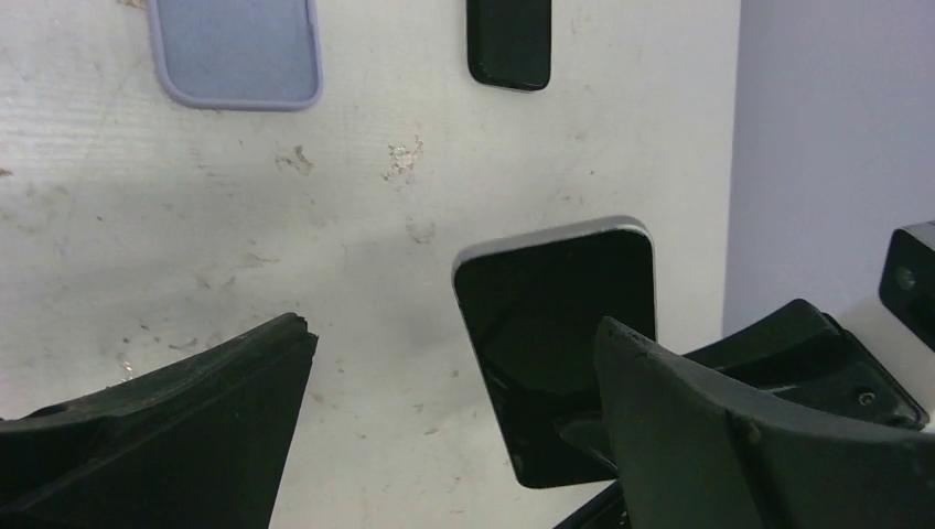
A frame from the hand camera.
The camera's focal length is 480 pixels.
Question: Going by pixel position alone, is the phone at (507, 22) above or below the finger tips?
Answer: above

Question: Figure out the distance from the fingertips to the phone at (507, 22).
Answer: 27.1 cm

